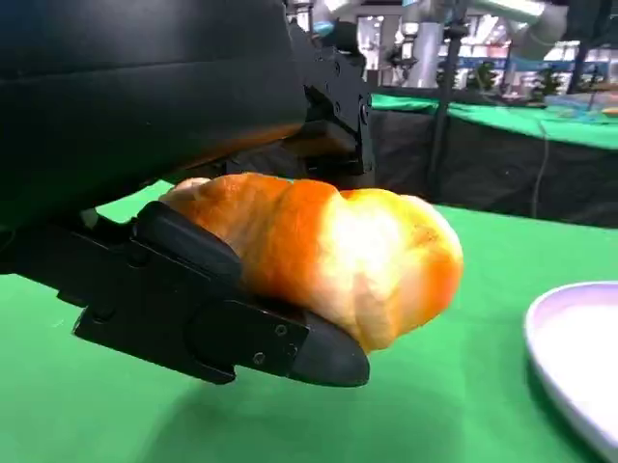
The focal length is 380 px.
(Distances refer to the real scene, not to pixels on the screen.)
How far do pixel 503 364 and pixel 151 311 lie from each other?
20.5 cm

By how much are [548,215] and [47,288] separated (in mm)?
929

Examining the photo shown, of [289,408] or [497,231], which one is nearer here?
[289,408]

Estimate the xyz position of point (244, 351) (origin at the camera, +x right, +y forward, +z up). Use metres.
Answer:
(-0.016, 0.089, -0.028)

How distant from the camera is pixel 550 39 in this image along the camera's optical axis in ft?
4.48

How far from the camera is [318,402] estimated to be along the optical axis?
0.18 metres

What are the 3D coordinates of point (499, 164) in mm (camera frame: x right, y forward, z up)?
(414, 844, 154)

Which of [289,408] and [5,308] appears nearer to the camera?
[289,408]

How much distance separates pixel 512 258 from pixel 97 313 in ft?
1.18

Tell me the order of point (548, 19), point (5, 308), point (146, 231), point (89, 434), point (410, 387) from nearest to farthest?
point (146, 231)
point (89, 434)
point (410, 387)
point (5, 308)
point (548, 19)

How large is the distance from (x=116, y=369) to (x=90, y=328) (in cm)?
14.3

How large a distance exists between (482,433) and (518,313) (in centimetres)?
12.3

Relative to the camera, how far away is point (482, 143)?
0.84 meters

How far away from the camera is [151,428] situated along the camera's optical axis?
0.544 feet

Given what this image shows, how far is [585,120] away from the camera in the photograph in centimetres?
86.7

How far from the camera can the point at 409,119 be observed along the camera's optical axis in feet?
2.94

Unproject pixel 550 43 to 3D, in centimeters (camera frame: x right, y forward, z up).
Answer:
(86.7, 137.8, 69.8)

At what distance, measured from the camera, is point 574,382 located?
0.19 metres

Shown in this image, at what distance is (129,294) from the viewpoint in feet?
0.26

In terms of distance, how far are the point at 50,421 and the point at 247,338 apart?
14.2 centimetres

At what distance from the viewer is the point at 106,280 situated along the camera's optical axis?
0.08 m

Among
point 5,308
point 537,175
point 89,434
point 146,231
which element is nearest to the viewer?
point 146,231
